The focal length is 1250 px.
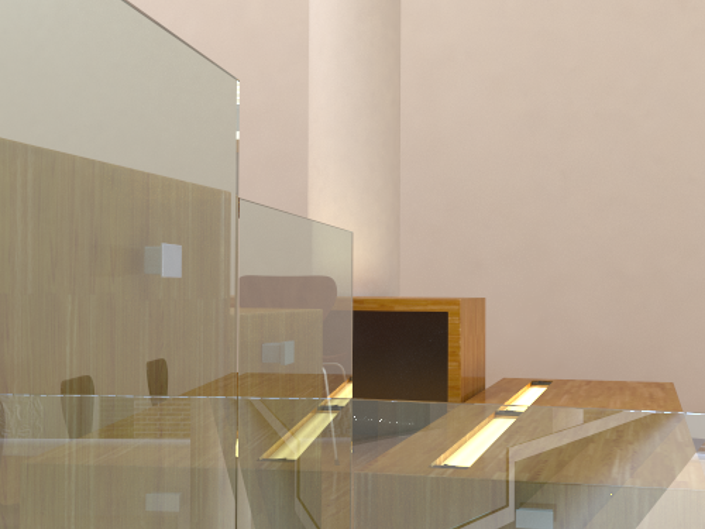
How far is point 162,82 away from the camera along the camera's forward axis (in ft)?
4.60

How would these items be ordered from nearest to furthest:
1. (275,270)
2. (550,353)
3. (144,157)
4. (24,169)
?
1. (24,169)
2. (144,157)
3. (275,270)
4. (550,353)

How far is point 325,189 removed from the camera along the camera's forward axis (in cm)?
567

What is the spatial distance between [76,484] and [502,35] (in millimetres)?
6383

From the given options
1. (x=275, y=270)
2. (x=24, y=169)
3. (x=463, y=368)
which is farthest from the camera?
(x=463, y=368)

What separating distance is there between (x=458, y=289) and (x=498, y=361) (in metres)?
0.47

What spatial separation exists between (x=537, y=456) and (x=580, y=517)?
0.15m

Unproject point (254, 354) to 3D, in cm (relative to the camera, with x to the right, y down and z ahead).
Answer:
(-15, 14, 187)

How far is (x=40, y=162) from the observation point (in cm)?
105

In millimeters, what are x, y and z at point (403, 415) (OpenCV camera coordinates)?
(112, 333, 2785)

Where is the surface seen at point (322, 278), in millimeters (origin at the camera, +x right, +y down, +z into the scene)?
(-60, 27, 2446)

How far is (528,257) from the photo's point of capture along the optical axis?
23.6 feet

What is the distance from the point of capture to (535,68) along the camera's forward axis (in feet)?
23.6

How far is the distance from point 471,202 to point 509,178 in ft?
0.83

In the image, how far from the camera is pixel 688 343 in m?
6.99

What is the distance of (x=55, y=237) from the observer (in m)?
1.08

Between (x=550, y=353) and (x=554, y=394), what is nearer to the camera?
(x=554, y=394)

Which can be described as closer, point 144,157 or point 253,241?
point 144,157

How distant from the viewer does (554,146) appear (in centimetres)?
716

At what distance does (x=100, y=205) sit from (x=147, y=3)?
6795 mm

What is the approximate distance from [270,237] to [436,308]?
2806mm

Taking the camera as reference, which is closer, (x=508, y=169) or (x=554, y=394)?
(x=554, y=394)

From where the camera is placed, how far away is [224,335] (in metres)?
1.69
